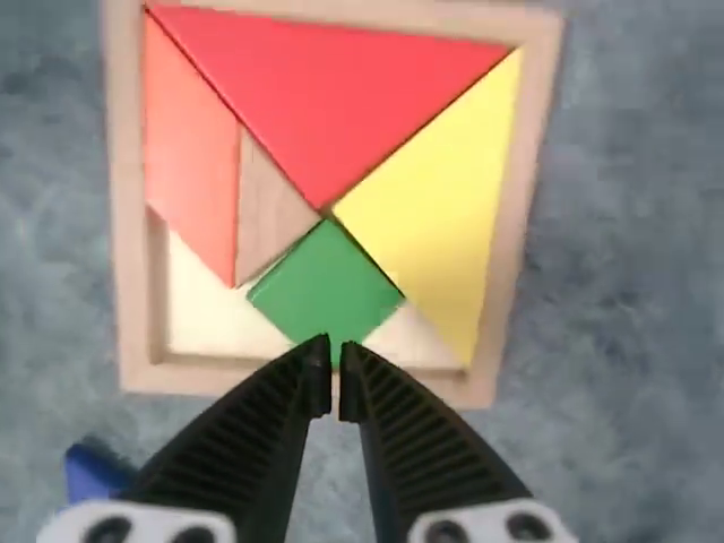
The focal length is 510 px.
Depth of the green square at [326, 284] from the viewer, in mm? 154
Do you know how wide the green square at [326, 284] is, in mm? 36
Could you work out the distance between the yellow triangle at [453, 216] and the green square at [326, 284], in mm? 43
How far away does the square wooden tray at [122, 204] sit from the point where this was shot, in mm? 146
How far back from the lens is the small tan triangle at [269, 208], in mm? 148
